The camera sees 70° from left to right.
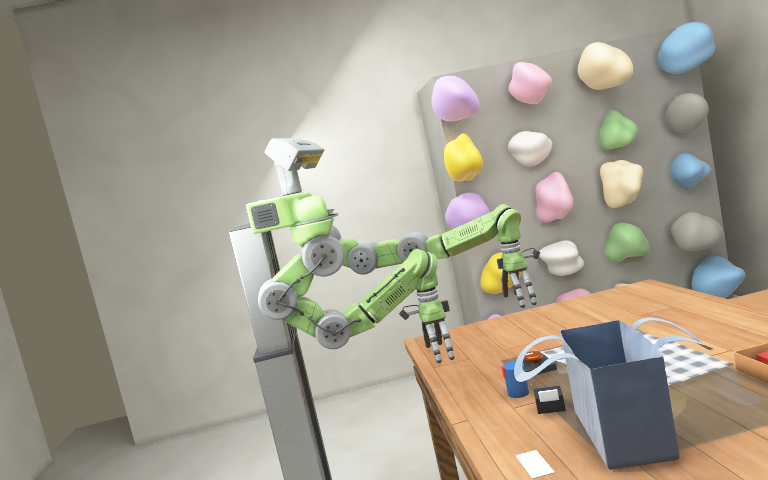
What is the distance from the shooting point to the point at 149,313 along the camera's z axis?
3680mm

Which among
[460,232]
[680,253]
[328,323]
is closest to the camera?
[328,323]

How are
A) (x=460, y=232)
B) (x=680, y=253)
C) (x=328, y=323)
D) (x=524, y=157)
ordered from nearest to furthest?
(x=328, y=323) < (x=460, y=232) < (x=524, y=157) < (x=680, y=253)

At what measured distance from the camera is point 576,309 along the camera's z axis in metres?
2.210

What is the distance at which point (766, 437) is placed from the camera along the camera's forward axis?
1.115 metres

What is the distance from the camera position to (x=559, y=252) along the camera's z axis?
3.271 m

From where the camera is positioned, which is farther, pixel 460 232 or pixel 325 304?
pixel 325 304

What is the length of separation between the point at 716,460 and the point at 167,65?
3.596m

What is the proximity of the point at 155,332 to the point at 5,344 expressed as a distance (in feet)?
3.074

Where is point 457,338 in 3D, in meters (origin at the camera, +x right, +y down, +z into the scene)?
(0.293, 0.393, 2.171)

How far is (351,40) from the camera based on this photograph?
3.682 metres

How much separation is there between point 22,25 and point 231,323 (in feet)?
7.575

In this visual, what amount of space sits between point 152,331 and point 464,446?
9.664 ft

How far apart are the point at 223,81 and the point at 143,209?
1.001 m

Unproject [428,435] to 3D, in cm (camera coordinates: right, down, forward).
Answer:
(24.4, 107.3, 299.1)

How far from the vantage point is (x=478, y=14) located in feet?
12.358

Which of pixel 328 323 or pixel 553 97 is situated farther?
pixel 553 97

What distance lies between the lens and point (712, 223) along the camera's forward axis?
327.8 cm

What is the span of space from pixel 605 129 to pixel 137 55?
300.5 centimetres

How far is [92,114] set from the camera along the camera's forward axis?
139.01 inches

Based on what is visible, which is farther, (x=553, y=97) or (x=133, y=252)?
(x=133, y=252)

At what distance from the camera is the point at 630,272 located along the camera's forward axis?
3.503 metres

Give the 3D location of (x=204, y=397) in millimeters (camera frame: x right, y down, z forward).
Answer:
(-1242, 1090, 3771)
